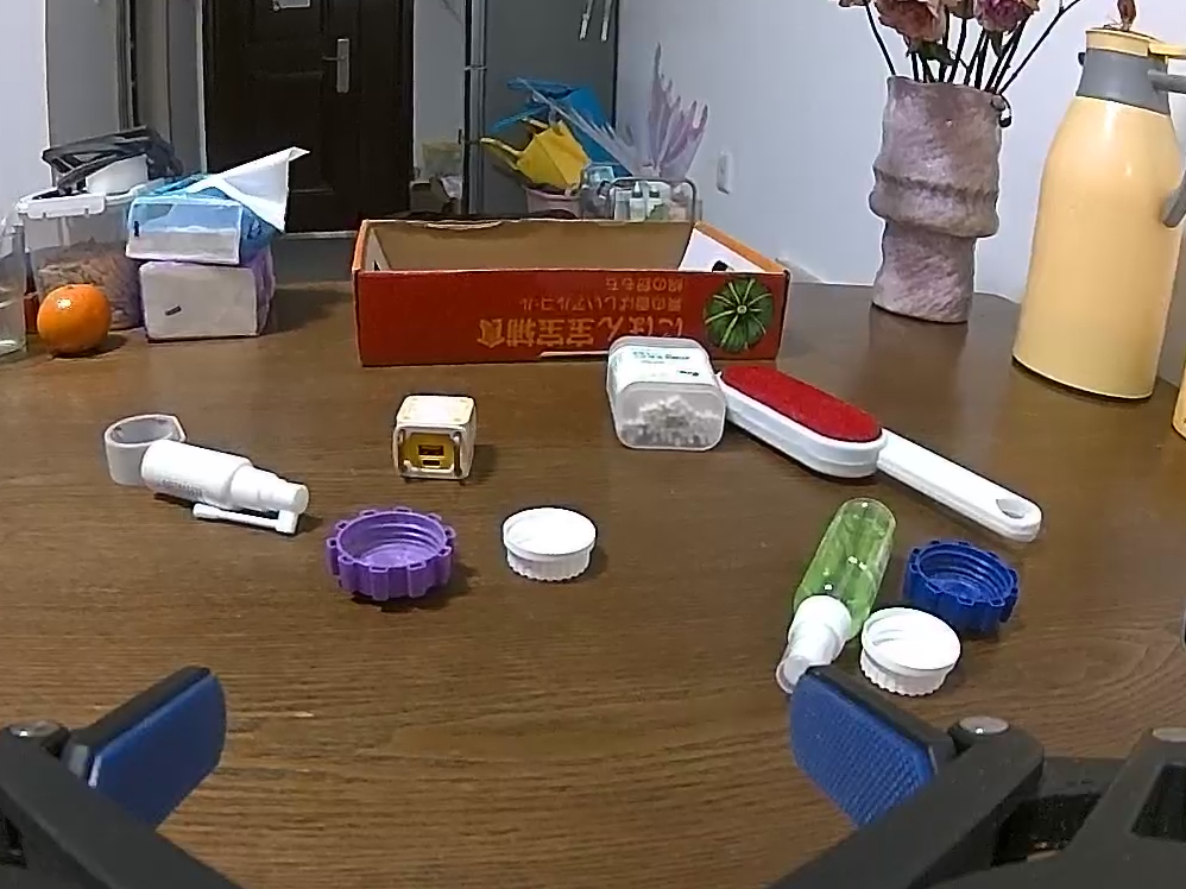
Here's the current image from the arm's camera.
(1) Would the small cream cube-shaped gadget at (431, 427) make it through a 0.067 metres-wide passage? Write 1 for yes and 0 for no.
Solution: 1
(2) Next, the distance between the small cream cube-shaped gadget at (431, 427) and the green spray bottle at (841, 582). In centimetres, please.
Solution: 22.7 centimetres
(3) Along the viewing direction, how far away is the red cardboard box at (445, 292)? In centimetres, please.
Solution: 63.0 centimetres
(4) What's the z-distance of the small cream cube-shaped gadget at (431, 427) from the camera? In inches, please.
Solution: 18.5 inches
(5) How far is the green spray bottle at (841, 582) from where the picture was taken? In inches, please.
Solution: 13.6 inches
